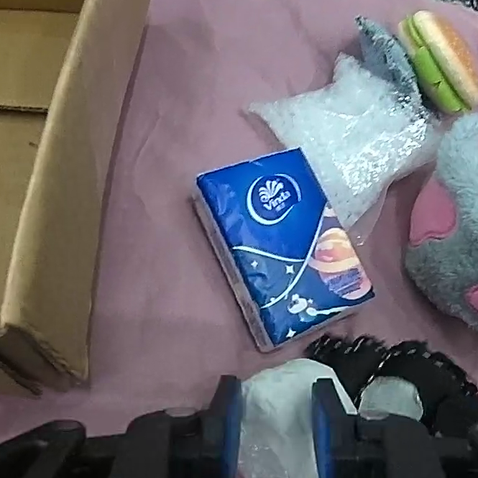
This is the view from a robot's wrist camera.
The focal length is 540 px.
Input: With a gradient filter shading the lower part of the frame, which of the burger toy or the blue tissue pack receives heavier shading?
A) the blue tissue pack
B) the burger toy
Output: A
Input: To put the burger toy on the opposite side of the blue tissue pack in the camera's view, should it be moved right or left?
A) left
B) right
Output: A
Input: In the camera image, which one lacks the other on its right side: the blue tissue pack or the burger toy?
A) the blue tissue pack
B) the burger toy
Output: B
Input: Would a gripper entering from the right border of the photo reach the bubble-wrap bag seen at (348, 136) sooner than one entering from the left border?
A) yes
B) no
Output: A
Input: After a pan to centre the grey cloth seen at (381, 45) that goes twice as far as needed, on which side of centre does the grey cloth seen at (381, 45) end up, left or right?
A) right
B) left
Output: B
